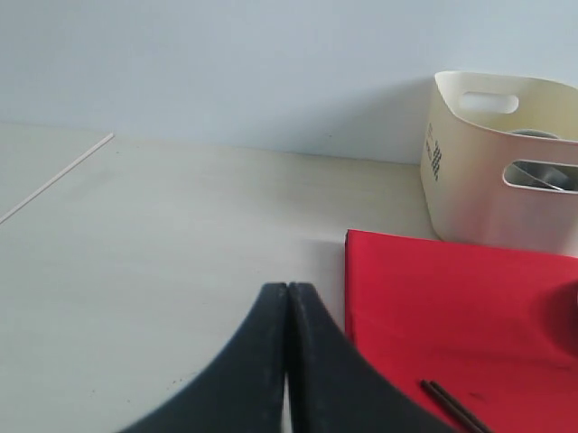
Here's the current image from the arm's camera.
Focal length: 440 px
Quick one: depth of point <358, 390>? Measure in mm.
70 mm, roughly.

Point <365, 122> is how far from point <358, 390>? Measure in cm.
About 61.7 cm.

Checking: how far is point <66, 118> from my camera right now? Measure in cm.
72.5 cm from the camera.

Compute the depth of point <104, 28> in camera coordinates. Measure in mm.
Around 651 mm.

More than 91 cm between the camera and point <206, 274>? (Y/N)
N

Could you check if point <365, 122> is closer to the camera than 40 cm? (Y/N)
N

